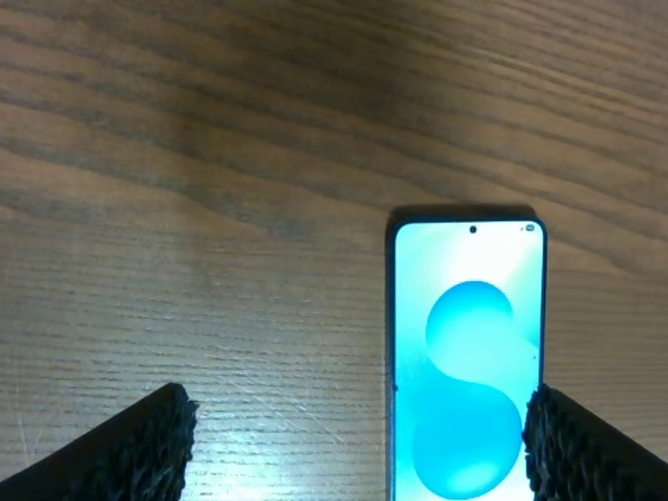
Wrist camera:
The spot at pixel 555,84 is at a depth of 208 mm.
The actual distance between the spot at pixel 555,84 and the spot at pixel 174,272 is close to 191 mm.
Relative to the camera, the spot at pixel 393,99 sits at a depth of 191 mm.
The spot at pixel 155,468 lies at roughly 85 mm from the camera.
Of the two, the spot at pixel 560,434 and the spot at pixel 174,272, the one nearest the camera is the spot at pixel 560,434.
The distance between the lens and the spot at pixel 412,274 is 190 mm.
